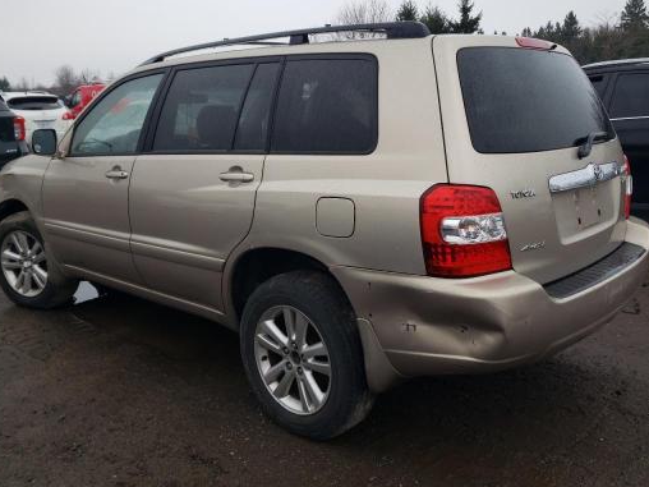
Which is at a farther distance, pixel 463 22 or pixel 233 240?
pixel 463 22

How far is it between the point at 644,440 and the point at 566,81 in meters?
1.67

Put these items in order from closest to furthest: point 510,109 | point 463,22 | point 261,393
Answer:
1. point 510,109
2. point 261,393
3. point 463,22

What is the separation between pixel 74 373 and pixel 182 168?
4.45 ft

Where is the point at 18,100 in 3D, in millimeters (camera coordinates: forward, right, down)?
(13964, -6977, -3267)

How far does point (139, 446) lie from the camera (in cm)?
279

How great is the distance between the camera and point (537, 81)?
2.69 m

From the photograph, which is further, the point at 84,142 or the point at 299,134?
the point at 84,142

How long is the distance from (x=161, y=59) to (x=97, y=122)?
60 centimetres

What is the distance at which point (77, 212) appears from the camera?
154 inches

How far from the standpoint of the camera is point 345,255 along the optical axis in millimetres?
2467

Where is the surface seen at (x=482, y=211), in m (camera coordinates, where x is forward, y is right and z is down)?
(2.25, 0.58, -0.12)

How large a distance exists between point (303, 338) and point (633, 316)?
2.63 metres

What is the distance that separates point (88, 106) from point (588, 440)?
11.4ft

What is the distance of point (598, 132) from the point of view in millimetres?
2955

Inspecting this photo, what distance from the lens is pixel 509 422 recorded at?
9.57ft

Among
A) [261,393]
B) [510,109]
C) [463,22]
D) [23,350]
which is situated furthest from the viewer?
[463,22]

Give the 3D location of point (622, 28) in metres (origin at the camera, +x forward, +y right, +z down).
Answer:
(35.44, 17.53, -12.61)

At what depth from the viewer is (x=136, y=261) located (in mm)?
3535

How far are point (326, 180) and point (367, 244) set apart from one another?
351 millimetres

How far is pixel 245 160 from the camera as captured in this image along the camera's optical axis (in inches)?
115

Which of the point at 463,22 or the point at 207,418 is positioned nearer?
the point at 207,418

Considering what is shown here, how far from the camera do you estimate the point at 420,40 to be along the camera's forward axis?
2498 millimetres
